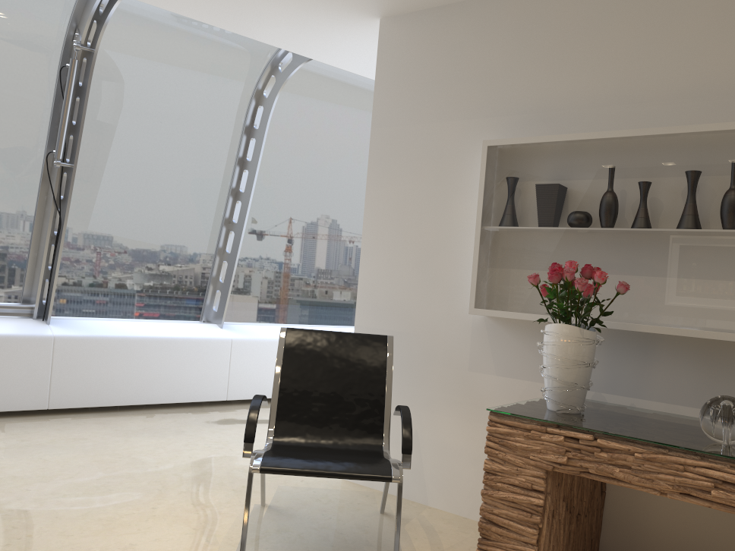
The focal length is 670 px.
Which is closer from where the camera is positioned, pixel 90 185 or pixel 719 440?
pixel 719 440

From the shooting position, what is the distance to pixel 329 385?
353cm

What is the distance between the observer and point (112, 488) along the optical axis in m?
3.68

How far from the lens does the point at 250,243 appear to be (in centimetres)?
663

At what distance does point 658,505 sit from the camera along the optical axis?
308cm

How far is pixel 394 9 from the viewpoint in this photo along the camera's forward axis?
4089mm

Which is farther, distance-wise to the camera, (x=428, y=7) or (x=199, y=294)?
(x=199, y=294)

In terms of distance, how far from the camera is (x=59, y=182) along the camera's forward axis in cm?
538

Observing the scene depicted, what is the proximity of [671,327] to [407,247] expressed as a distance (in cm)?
159

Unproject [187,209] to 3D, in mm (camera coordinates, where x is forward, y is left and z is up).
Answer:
(6137, 1633, 604)

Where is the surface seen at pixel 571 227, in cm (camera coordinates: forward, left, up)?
(324, -98, 23)

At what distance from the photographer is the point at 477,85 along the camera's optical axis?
3.80 meters

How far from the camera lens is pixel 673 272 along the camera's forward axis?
2.94 m

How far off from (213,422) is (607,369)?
3395 millimetres

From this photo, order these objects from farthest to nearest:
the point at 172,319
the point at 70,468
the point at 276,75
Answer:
the point at 172,319
the point at 276,75
the point at 70,468

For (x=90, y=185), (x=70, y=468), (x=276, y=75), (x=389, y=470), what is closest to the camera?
(x=389, y=470)

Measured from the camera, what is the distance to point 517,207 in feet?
11.2

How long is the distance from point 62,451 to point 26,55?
2891 mm

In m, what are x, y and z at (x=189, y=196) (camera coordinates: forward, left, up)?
(6.11, 1.61, 0.71)

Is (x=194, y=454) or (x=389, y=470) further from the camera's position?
(x=194, y=454)

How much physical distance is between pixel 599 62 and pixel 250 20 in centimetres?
231

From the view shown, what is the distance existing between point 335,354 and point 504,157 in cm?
136

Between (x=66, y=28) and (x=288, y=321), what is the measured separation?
349cm
